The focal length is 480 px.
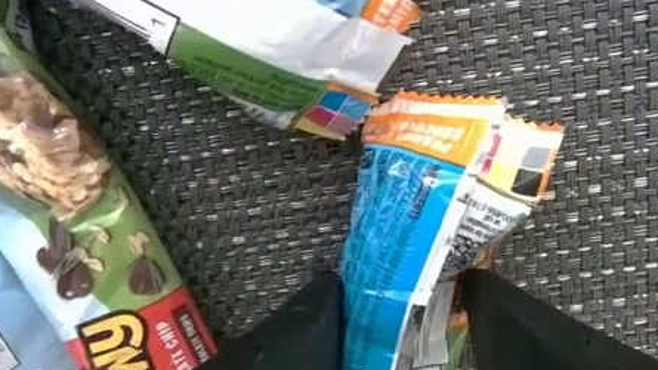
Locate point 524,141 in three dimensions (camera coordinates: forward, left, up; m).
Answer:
(0.084, -0.035, 0.008)

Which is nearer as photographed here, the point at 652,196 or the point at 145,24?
the point at 145,24

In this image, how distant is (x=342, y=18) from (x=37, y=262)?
0.078 meters

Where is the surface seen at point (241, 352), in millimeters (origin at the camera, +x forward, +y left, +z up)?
(67, 12, -23)

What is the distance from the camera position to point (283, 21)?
7.9 centimetres

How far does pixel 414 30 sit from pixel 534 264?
0.196 ft

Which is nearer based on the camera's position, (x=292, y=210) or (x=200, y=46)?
(x=200, y=46)

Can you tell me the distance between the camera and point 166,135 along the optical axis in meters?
0.113

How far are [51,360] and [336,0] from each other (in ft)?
0.332

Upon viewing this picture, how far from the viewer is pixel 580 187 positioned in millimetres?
104

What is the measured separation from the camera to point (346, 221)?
0.111 metres

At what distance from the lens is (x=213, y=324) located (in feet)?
0.401

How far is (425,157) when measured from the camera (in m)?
0.086

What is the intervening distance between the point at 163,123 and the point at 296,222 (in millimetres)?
37

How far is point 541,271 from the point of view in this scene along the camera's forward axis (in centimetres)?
10.9

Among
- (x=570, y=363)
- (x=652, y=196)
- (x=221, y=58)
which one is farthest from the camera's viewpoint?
(x=652, y=196)

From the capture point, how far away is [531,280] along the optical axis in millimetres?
110
